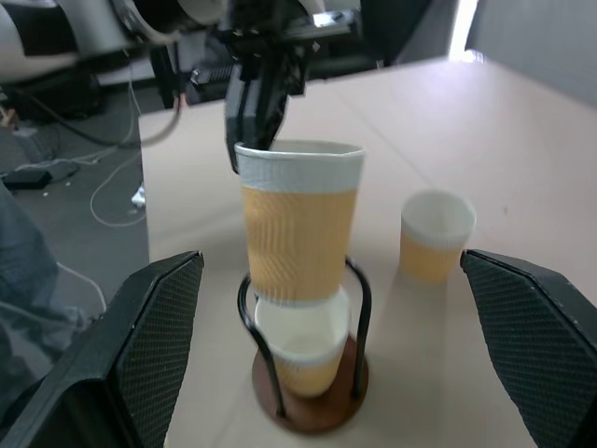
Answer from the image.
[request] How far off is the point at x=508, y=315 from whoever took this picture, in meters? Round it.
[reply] 0.08 m
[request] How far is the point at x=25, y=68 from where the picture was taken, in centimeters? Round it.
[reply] 27 cm
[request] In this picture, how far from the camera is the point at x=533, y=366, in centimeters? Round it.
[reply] 7 cm
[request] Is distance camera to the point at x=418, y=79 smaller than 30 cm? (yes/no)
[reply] no
